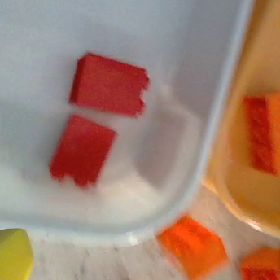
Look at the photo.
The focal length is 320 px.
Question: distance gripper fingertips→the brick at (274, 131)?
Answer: 0.17 meters, roughly.

